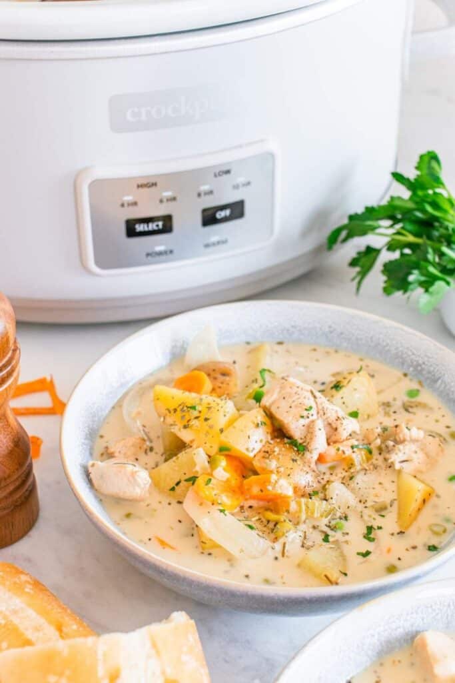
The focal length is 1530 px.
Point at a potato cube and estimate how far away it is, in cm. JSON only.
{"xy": [194, 416], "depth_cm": 79.8}
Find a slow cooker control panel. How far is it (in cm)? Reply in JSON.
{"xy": [174, 211], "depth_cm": 89.4}
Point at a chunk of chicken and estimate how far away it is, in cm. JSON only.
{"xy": [306, 411], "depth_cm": 79.3}
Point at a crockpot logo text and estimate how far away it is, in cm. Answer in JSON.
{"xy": [166, 108], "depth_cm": 85.2}
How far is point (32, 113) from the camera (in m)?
0.84
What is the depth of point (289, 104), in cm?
88.9
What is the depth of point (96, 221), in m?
0.89
